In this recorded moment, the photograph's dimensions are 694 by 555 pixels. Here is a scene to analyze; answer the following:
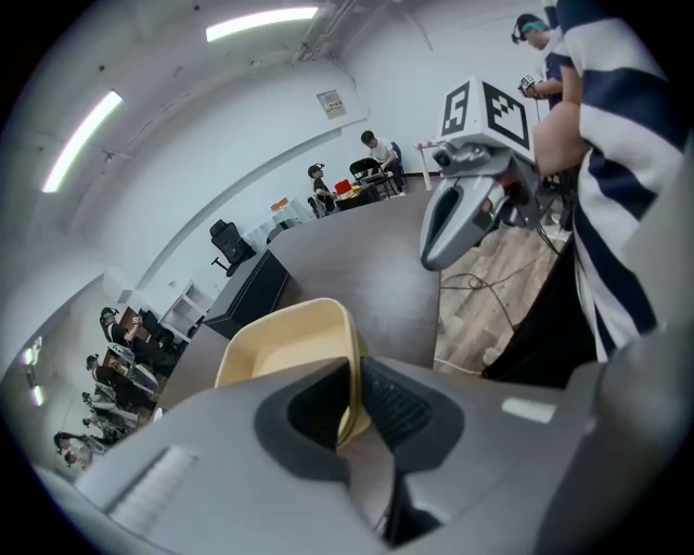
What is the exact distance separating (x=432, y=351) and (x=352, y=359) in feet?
0.394

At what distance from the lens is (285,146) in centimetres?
226.4

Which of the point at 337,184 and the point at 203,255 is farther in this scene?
the point at 203,255

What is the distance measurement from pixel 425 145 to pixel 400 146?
1.443m

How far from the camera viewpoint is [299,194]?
9.029ft

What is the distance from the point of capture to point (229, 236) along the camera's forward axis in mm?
2299

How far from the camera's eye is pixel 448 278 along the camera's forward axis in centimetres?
107.8

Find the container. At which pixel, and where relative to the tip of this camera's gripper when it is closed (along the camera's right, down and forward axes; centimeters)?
[284, 345], offset (-8.4, 2.6, 6.5)

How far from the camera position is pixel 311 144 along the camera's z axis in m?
2.460

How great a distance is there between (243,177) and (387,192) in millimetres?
2401

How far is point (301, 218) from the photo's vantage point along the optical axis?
2.233 meters

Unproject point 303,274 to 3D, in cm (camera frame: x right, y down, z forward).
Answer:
(-12.5, -0.6, 42.3)

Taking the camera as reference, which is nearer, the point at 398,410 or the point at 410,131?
the point at 398,410

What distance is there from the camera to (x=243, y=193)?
7.503 feet

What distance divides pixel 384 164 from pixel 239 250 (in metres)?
2.684

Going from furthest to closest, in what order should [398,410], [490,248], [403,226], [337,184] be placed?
[337,184] > [490,248] > [403,226] > [398,410]

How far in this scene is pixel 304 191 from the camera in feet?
9.072

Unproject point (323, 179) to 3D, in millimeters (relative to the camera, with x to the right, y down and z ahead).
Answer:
(-506, -1871, 2826)
